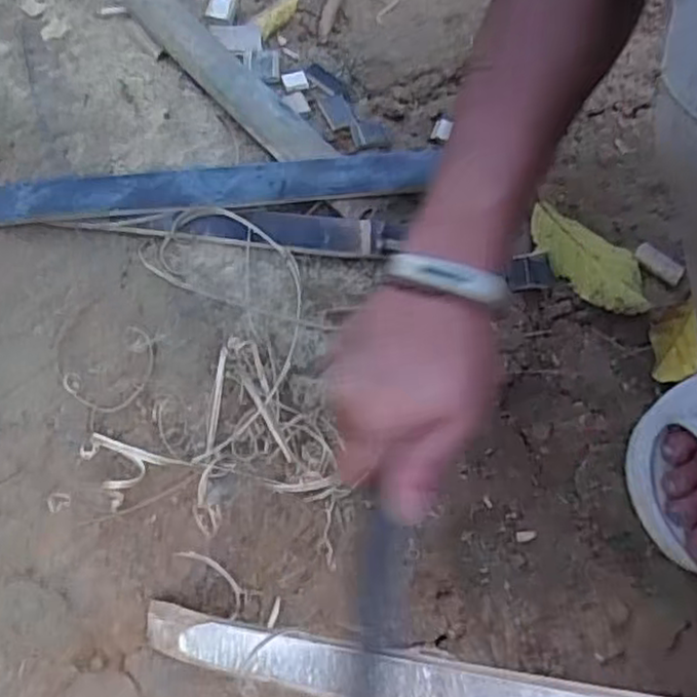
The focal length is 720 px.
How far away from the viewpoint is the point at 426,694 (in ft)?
1.07

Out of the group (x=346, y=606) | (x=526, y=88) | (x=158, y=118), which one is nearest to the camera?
(x=526, y=88)

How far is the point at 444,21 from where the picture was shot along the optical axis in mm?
659

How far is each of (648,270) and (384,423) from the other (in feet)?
1.07

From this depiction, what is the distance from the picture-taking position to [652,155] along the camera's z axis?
2.046 ft

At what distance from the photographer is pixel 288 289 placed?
1.785 ft

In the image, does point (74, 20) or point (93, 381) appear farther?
point (74, 20)

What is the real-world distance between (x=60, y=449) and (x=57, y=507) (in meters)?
0.04

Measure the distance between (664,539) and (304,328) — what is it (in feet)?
0.92

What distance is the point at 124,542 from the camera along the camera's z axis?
47.6 centimetres

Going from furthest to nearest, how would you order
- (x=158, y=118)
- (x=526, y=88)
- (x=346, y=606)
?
1. (x=158, y=118)
2. (x=346, y=606)
3. (x=526, y=88)

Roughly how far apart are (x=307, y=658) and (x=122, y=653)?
0.16m

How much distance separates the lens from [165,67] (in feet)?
1.98

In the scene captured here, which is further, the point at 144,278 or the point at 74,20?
the point at 74,20

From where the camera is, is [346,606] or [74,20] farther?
[74,20]

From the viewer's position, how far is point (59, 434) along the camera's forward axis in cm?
48.3

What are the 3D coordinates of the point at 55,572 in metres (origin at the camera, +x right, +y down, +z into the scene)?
(-0.191, 0.143, 0.463)

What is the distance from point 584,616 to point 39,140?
541 millimetres

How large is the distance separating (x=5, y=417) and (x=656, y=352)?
0.48 metres

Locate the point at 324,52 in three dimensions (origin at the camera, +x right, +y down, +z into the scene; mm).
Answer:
(-23, -271, 636)

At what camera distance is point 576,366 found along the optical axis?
22.01 inches

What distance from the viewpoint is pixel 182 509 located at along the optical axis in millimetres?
485

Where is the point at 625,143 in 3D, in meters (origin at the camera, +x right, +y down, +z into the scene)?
(0.235, -0.178, 0.629)
